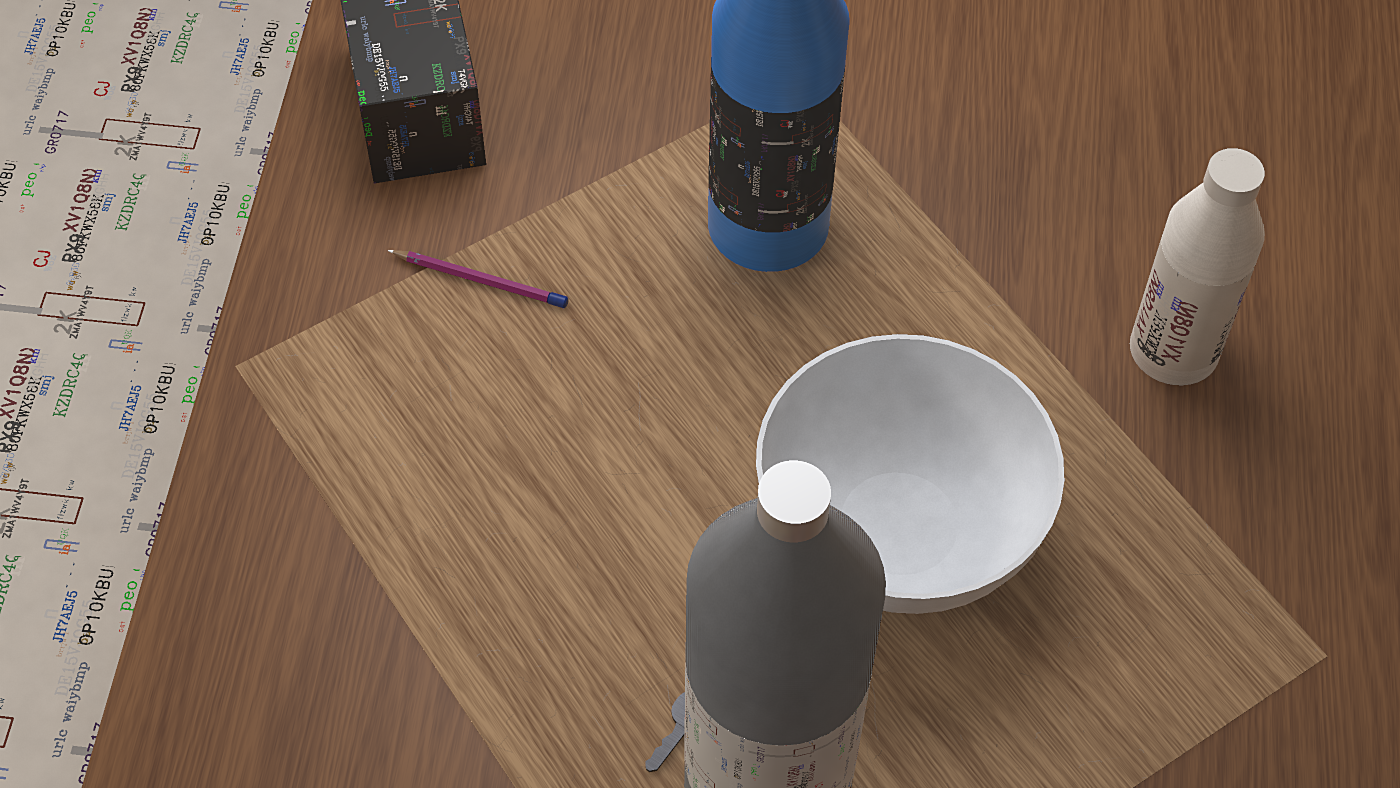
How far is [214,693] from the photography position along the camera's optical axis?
117.7cm

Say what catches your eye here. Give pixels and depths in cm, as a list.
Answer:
- bottle [1201,272]: 120.0 cm
- bowl [924,461]: 125.3 cm

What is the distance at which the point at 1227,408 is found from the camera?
1.284 meters

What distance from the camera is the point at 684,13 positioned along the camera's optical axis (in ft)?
4.755

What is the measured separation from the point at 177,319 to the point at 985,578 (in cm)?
108.4

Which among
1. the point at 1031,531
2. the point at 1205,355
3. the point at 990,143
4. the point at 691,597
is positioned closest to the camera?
the point at 691,597

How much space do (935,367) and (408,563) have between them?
0.318 m

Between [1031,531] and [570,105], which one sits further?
[570,105]

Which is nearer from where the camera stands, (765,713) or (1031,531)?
(765,713)

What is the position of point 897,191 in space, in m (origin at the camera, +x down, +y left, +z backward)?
(-0.128, -0.125, -1.369)

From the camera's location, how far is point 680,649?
3.917 feet

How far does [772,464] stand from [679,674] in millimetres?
127

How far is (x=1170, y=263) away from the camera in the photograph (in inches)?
47.78

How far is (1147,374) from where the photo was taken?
1296 millimetres

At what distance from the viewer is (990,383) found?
4.012 feet

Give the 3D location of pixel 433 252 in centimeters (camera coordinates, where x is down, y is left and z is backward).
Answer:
(-8.7, 16.5, -134.0)

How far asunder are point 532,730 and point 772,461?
198mm

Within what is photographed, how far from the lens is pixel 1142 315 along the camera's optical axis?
127.3 cm
